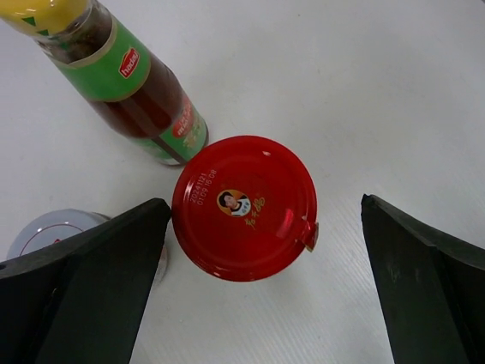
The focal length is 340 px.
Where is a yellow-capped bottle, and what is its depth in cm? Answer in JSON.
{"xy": [48, 3], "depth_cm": 11.7}
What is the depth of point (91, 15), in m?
0.13
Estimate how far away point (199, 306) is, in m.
0.26
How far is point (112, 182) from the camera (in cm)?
29.2
